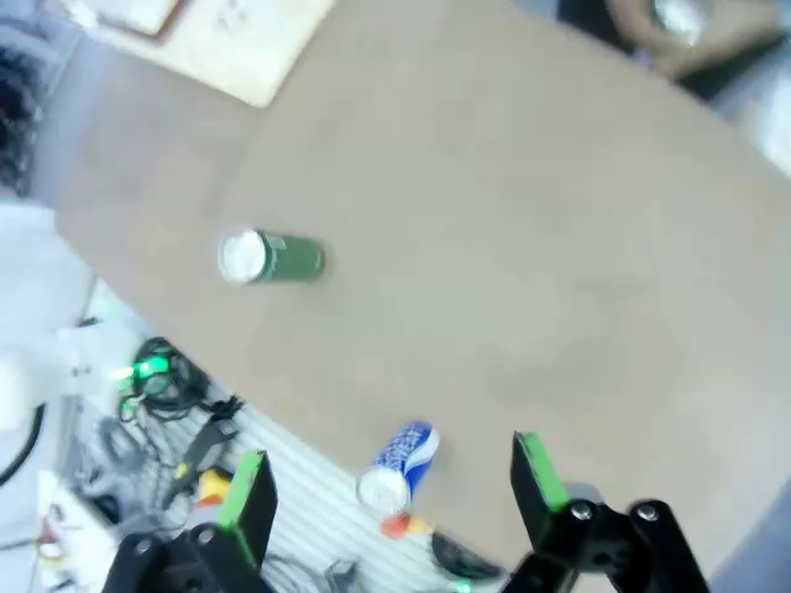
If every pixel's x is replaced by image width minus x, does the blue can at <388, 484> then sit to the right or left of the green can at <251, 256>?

Left.

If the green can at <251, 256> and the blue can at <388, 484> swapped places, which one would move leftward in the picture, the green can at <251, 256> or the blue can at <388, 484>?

The blue can.

